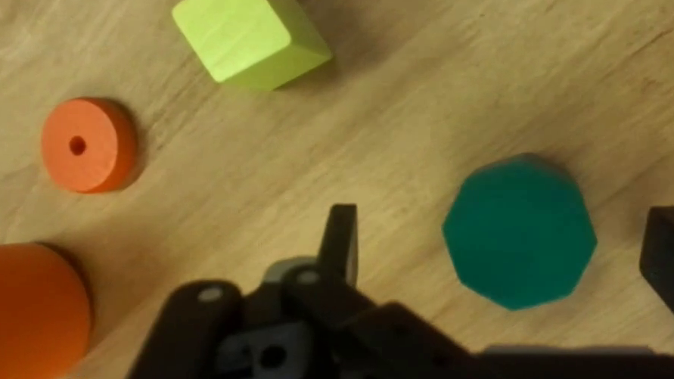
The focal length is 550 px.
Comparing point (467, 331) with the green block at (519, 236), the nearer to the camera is the green block at (519, 236).
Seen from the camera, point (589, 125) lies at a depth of 6.5 inches.
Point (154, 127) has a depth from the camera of 8.7 inches.
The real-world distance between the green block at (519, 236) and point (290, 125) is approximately 3.8 inches.
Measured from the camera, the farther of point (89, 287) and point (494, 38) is point (89, 287).
